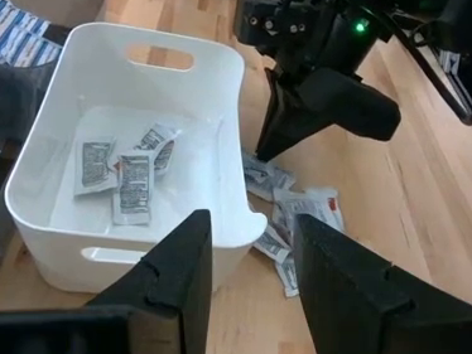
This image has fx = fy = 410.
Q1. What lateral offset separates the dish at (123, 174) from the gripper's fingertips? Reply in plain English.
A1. Centering the tool tip on the dish at (123, 174) calls for a sideways translation of 85 mm left.

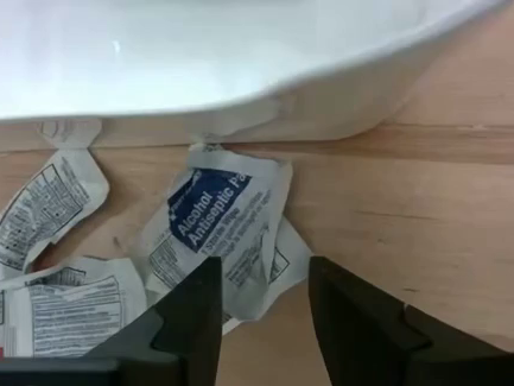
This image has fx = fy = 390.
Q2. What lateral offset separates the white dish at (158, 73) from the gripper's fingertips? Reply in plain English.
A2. Centering the tool tip on the white dish at (158, 73) calls for a sideways translation of 36 mm left.

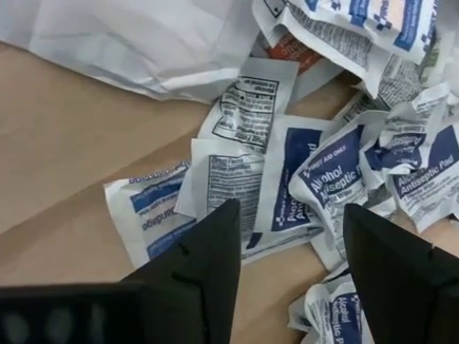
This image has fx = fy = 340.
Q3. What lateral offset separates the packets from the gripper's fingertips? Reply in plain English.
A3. Centering the tool tip on the packets calls for a sideways translation of 23 mm right.

